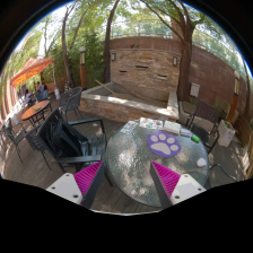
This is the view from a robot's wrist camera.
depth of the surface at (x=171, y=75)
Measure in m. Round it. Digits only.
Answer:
2.68
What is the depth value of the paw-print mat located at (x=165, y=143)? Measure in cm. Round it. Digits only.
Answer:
68
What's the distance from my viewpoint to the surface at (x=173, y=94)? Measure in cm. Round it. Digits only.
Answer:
270
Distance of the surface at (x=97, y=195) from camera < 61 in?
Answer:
yep
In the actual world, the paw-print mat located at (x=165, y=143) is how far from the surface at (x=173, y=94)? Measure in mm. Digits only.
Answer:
2574
